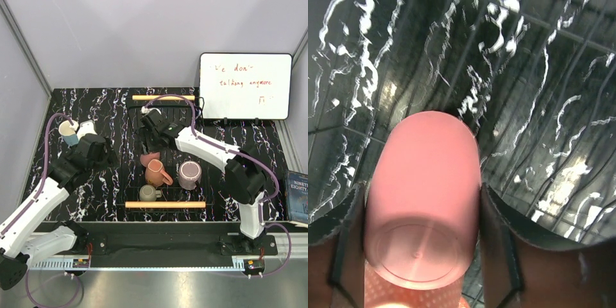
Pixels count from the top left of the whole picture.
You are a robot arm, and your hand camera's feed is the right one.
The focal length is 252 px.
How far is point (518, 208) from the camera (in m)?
0.244
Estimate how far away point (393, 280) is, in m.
0.092
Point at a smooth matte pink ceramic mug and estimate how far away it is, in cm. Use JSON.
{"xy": [421, 212], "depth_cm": 10.3}
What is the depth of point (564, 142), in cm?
22.1
